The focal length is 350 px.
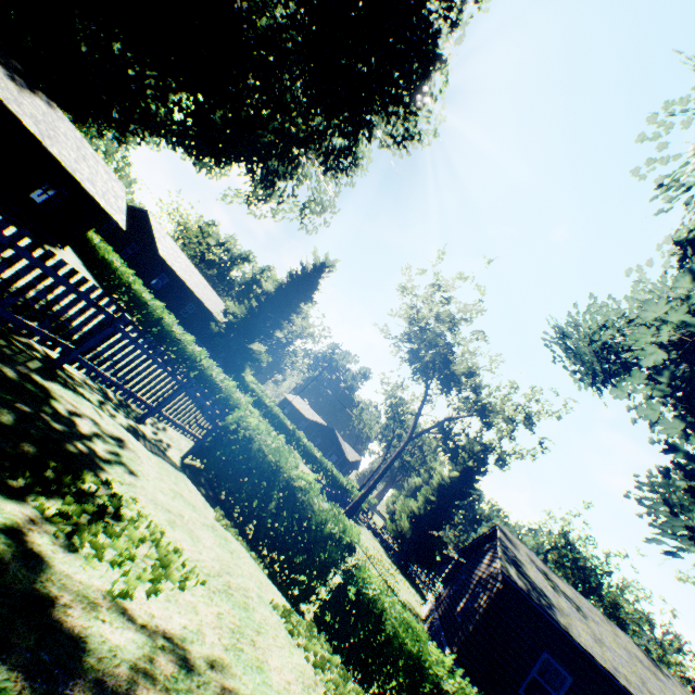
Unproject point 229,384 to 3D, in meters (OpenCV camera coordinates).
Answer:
(-6.41, 2.04, 18.91)

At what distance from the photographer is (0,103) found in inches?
663

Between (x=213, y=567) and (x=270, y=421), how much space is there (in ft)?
138

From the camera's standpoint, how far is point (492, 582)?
47.5 ft

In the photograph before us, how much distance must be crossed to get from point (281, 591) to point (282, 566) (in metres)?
0.53

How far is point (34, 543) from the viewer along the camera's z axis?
2002 millimetres

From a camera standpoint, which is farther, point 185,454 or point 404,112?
point 404,112

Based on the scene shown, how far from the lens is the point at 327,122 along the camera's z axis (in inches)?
615

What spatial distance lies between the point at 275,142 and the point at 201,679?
1774cm

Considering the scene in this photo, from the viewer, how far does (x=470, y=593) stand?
52.9 ft

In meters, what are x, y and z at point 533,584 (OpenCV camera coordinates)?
(7.13, 9.08, 13.30)

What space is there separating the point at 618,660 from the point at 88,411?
1810 cm

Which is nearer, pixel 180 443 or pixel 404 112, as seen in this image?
pixel 180 443

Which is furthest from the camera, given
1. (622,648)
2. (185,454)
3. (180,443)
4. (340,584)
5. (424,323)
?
(424,323)

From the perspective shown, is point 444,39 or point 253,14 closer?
point 444,39

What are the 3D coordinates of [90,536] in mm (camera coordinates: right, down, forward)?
(-1897, 1399, 2566)

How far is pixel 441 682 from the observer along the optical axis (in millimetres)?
6629

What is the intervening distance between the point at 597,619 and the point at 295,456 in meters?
14.8

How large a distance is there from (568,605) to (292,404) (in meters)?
66.9

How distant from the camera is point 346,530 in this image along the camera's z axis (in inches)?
326

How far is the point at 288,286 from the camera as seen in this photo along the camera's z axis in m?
40.3

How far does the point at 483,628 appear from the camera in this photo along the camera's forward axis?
12781 mm

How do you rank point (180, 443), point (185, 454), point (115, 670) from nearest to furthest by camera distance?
point (115, 670), point (185, 454), point (180, 443)
